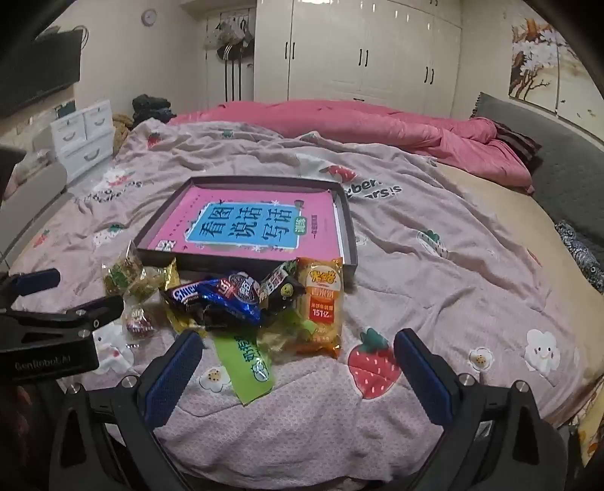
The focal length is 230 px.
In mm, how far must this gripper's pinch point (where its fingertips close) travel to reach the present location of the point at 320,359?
92

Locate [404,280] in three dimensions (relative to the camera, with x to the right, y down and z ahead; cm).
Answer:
(13.1, 2.0, 26.8)

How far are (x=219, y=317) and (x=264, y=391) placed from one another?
86 millimetres

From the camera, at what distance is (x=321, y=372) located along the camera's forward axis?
0.19 m

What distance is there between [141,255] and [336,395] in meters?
0.29

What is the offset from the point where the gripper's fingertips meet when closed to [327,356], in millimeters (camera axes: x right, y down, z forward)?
(25, 50, 76)

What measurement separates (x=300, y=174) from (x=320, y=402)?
453 mm

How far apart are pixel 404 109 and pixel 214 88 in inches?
101.94

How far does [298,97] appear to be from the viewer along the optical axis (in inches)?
83.64

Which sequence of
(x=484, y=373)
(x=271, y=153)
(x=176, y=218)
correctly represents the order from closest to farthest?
(x=484, y=373), (x=176, y=218), (x=271, y=153)

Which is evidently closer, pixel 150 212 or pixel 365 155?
pixel 150 212

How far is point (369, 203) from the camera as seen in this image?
1.298 feet

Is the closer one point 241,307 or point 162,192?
point 241,307

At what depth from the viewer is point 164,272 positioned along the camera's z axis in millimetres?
228

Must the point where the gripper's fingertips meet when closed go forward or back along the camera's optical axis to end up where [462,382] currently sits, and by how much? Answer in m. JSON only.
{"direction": "back", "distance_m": 0.068}

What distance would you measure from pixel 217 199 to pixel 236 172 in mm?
104

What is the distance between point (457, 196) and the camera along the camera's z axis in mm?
443

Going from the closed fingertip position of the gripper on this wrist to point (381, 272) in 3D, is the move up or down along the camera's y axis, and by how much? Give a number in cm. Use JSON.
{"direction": "up", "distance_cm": 2.7}

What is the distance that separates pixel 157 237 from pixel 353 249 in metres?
0.29

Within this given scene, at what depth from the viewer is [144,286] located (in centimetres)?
19.5

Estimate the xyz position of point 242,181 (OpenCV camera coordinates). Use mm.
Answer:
(-112, -162, 425)

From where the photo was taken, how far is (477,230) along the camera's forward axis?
0.36m

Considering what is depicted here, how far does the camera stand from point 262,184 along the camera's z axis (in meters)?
0.43

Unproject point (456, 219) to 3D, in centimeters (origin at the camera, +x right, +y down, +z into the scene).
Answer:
(31.8, -9.1, 38.4)

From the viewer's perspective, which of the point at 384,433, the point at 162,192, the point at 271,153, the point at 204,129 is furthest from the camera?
the point at 204,129

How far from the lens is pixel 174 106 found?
2.06m
